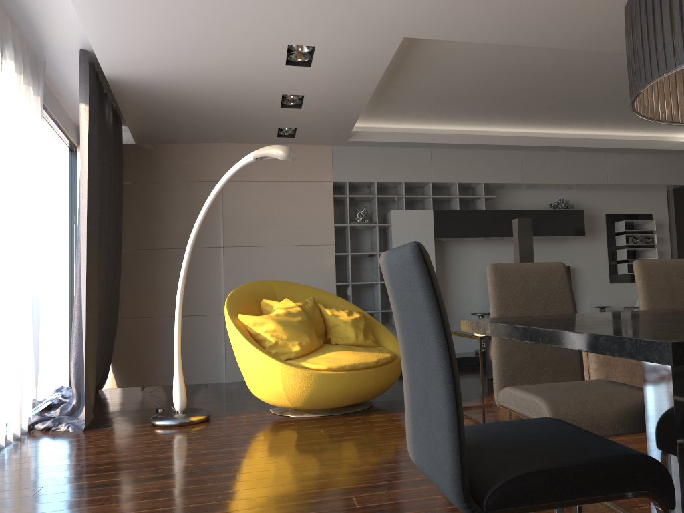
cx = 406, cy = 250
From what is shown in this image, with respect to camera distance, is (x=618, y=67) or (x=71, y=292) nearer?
(x=618, y=67)

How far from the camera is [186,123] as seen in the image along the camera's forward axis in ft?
18.0

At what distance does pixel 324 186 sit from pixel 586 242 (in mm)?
3466

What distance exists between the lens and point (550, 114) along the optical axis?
6.27 m

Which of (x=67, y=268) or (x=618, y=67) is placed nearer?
(x=618, y=67)

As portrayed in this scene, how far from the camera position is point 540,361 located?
2389 mm

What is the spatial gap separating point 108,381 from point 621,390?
5.45m

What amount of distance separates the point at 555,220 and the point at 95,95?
16.3ft

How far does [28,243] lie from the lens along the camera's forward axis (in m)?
4.03

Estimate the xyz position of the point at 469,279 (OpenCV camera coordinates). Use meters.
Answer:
(0.76, 0.35, 7.15)

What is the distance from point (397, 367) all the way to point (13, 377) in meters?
2.56

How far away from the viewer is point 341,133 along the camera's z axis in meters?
6.00

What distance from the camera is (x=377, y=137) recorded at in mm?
6383

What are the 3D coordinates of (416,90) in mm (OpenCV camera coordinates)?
(91, -1462, 5363)

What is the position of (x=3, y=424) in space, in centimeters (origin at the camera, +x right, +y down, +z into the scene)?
(-242, 104, 352)

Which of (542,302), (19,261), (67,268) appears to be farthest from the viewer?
(67,268)

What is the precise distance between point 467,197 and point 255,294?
119 inches

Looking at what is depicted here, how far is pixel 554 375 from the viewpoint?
2400 mm

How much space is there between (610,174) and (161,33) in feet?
18.0

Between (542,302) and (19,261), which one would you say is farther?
(19,261)

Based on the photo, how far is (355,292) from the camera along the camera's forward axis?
6.77 m

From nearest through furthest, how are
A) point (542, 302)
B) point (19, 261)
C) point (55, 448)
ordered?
point (542, 302) < point (55, 448) < point (19, 261)

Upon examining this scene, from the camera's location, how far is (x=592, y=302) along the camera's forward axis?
753 cm
